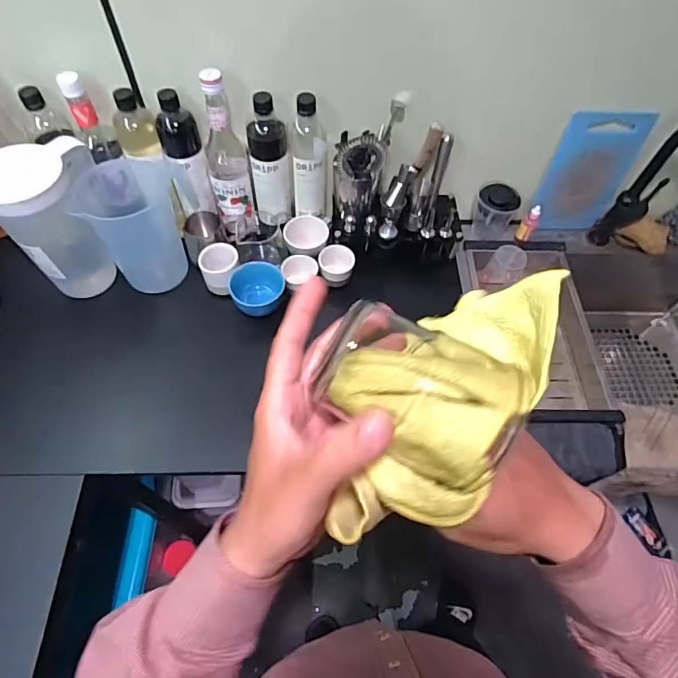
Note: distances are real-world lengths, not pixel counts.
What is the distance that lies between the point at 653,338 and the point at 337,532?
3.782 ft

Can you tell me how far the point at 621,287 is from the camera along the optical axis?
36.53 inches

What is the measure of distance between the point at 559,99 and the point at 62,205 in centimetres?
81.7

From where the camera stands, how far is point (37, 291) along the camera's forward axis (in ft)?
2.66

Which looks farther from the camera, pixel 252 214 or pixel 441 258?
pixel 441 258

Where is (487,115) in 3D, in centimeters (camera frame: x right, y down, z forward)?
(26.6, -39.8, 80.2)

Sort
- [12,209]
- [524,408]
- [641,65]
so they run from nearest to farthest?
[524,408]
[12,209]
[641,65]

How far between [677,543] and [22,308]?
1.73 metres

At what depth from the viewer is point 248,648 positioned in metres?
0.29

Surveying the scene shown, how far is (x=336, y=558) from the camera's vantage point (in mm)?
1420

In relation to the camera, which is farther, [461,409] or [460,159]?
[460,159]

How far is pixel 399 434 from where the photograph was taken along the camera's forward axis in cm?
24.9

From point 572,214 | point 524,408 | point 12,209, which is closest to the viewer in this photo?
point 524,408

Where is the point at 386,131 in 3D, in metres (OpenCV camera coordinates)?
(0.078, -0.346, 0.749)

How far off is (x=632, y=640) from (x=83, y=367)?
0.88 metres

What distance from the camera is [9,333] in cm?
78.7

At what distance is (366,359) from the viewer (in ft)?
0.87

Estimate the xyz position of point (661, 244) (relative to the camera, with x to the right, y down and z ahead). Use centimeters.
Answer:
(63.8, -18.7, 89.0)

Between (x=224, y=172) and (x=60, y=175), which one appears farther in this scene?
(x=224, y=172)

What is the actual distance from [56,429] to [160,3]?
70.7cm

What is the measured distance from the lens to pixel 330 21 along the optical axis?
0.71 m

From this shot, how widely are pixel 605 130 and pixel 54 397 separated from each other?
1060 millimetres

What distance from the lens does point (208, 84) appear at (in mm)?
646
